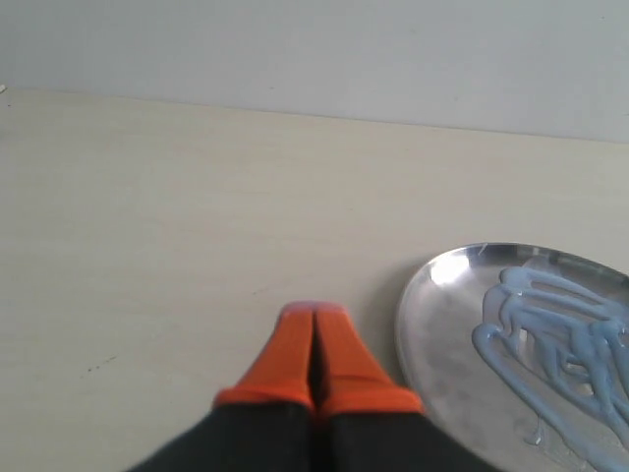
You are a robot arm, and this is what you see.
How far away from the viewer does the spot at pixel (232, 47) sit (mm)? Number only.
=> 603
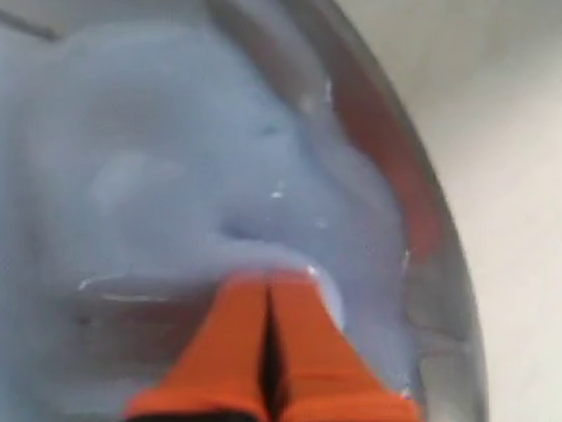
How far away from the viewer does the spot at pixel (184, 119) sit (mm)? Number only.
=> 112
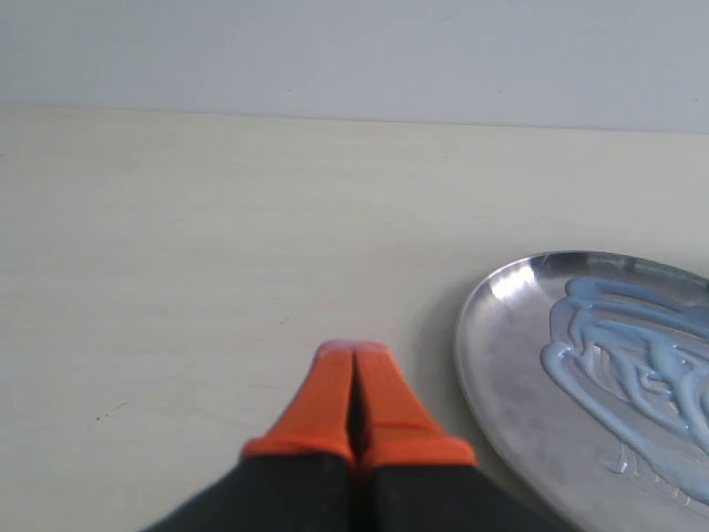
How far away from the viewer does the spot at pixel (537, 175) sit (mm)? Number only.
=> 569
